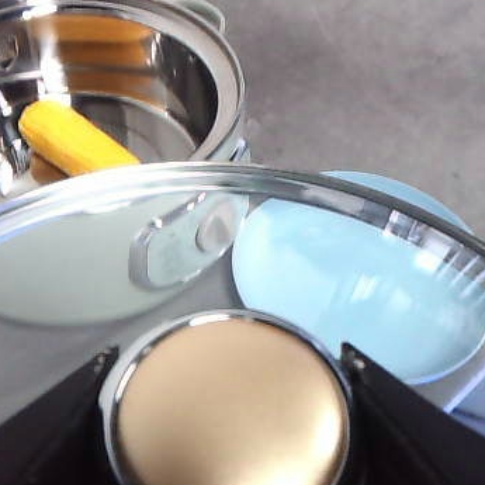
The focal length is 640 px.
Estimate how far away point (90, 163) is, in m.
0.454
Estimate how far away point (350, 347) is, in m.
0.132
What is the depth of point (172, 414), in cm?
9.9
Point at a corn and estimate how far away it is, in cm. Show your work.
Pixel: (56, 131)
Edge pixels: (59, 166), (90, 124)
Apparent span = √((90 − 59)² + (166 − 124)²) = 52 px
Real span ≈ 3.9 cm
Distance = focal length × real span ÷ apparent span = 640 × 3.9 ÷ 52 = 48.0 cm
